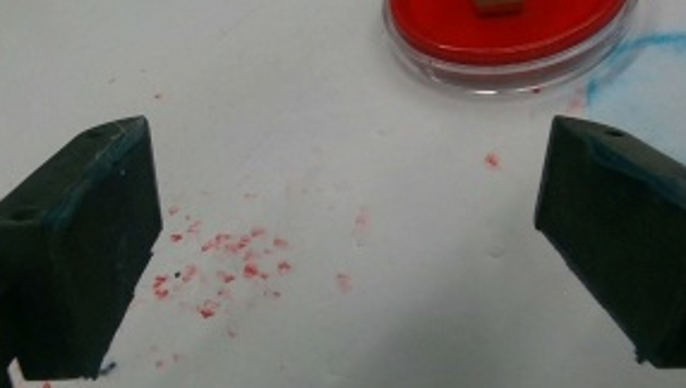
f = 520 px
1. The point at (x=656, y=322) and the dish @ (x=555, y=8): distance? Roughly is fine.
About 113 millimetres
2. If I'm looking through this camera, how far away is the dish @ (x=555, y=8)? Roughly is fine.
About 160 millimetres
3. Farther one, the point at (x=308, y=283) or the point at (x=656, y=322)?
The point at (x=308, y=283)
